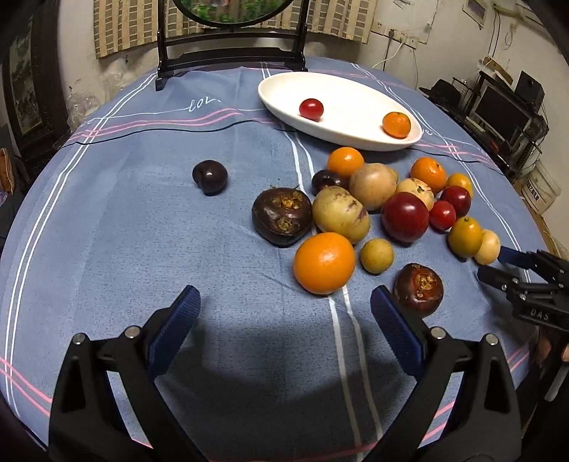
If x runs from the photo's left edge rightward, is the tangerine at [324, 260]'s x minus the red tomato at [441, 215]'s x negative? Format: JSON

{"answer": "yes"}

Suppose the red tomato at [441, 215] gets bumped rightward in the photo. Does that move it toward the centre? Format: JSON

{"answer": "no"}

